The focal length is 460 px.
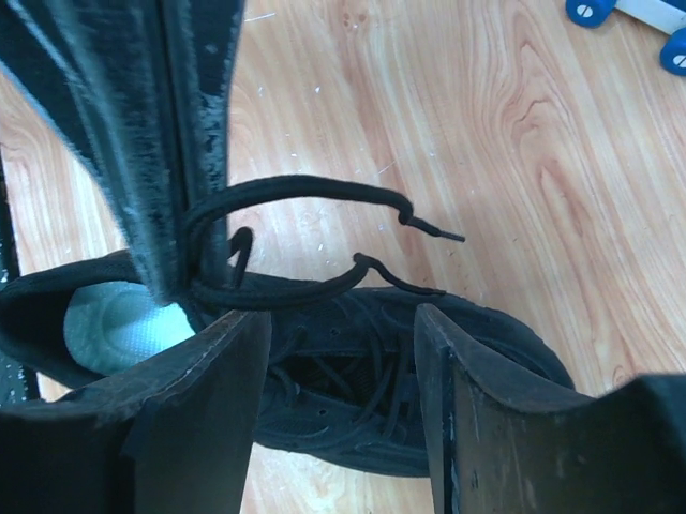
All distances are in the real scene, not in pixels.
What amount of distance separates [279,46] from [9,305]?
0.745 ft

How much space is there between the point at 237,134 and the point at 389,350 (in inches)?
7.52

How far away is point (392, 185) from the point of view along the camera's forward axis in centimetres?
29.3

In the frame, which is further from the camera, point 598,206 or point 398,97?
point 398,97

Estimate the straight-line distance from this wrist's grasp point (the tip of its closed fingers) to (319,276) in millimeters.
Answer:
145

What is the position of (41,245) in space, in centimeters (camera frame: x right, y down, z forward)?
(-21.1, -0.8, 32.8)

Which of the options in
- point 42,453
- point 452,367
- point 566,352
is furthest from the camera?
point 566,352

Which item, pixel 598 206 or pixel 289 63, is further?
pixel 289 63

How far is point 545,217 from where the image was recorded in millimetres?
276

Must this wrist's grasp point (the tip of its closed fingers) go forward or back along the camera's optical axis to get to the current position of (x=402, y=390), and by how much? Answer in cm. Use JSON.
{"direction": "forward", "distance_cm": 5.2}

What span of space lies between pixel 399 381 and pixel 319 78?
0.692ft

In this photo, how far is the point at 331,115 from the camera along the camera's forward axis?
0.31 metres

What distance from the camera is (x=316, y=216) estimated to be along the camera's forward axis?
11.76 inches

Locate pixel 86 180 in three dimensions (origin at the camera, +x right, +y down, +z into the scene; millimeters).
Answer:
(-181, -54, 329)

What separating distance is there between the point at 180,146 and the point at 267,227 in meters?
0.23

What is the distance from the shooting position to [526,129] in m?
0.28

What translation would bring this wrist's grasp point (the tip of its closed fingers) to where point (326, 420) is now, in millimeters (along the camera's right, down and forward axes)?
(-6, 54, 53)

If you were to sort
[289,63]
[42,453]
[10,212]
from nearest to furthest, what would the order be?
[42,453] → [289,63] → [10,212]

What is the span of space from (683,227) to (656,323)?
59 millimetres

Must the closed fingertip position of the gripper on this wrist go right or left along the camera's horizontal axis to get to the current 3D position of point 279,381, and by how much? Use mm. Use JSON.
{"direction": "left", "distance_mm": 25}

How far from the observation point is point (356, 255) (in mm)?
270

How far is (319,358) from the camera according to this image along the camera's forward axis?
0.652 ft

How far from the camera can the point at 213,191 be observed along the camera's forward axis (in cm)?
8.3

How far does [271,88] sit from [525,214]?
18.8 centimetres

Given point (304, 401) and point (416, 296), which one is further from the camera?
point (416, 296)

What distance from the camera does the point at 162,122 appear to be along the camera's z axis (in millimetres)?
71

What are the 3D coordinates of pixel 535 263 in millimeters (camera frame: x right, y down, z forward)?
(116, 4, 273)
